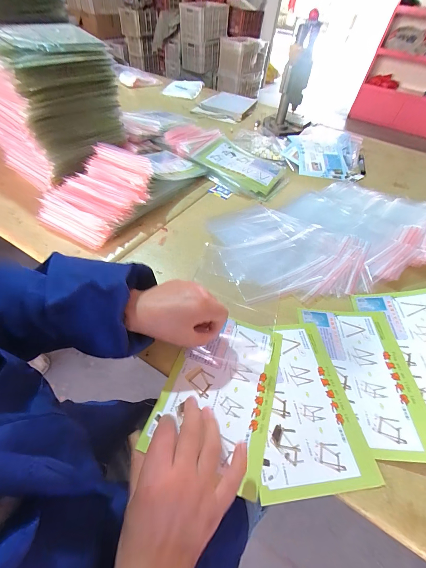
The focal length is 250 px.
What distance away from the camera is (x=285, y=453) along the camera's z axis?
290 millimetres

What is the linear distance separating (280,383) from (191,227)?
35.8 centimetres

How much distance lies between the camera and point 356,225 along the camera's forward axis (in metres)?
0.556

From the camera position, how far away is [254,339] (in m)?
0.382

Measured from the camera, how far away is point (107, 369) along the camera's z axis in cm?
104.3

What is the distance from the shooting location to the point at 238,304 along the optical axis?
0.422 meters

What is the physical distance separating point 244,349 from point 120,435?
250 millimetres

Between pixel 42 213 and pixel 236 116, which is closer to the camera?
pixel 42 213

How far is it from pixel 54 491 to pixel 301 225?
0.576 m

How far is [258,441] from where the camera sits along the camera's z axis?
0.295 meters

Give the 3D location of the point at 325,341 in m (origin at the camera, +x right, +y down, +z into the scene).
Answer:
(0.179, 0.092, 0.392)

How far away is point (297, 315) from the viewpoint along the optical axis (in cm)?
41.5

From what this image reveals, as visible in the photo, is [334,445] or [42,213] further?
[42,213]

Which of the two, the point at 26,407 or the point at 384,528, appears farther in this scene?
the point at 384,528

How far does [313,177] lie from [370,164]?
0.230 metres

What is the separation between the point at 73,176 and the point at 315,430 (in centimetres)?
62.0

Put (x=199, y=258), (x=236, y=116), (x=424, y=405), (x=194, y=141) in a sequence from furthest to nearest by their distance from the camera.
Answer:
1. (x=236, y=116)
2. (x=194, y=141)
3. (x=199, y=258)
4. (x=424, y=405)

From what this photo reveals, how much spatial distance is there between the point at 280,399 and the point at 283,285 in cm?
19.7

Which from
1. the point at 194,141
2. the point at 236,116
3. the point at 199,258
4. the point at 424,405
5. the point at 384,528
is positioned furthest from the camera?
the point at 236,116

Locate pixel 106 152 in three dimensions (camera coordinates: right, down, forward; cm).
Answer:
(-23.6, -29.0, 54.2)

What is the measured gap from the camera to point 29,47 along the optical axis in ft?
1.493

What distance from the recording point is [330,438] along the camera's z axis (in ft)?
0.999

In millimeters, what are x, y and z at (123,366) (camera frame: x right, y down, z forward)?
(-389, 358, 1064)
